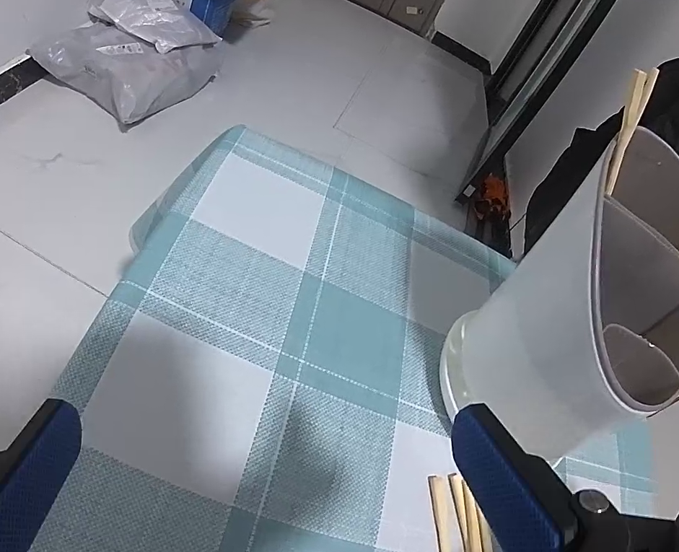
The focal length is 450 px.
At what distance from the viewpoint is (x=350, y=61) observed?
1.556m

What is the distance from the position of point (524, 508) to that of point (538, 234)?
62.9cm

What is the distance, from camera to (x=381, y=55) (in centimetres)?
174.7

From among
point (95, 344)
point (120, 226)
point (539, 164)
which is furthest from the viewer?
point (539, 164)

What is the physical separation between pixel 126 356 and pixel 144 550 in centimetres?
8.9

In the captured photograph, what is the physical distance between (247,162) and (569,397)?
24.7 cm

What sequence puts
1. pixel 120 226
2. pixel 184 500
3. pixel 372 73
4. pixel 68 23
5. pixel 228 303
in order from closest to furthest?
pixel 184 500 → pixel 228 303 → pixel 120 226 → pixel 68 23 → pixel 372 73

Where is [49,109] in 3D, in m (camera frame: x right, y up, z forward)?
(-0.649, 0.396, 0.812)

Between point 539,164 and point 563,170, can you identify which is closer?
point 563,170

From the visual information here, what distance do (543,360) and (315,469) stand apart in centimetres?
11.7

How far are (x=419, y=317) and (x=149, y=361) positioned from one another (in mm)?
169

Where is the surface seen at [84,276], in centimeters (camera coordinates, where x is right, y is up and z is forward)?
(-41.0, 0.0, 63.7)

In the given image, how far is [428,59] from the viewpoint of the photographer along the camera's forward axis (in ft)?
6.519

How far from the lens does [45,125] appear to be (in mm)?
779

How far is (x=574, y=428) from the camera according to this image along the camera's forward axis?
7.47 inches

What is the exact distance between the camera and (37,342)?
0.539 metres

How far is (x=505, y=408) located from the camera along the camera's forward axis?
0.688ft

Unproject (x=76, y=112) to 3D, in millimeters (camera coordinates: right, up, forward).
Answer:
(-584, 383, 839)

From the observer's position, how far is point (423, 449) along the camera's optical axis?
0.748 ft

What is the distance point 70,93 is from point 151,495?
105.7 cm

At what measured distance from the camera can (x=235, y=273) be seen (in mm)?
241

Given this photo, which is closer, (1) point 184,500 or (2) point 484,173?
(1) point 184,500

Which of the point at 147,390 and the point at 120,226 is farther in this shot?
the point at 120,226
